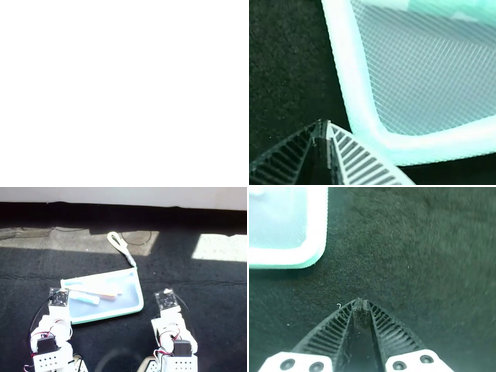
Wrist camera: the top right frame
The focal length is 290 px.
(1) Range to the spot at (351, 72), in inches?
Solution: 6.0 in.
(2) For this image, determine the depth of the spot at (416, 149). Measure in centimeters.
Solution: 14.9 cm.
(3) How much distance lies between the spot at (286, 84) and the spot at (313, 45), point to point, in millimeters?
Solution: 26 mm.
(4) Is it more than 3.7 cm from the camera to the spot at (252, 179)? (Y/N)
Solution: Y.
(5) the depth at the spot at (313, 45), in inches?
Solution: 6.2 in.
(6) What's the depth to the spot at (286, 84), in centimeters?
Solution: 15.7 cm.
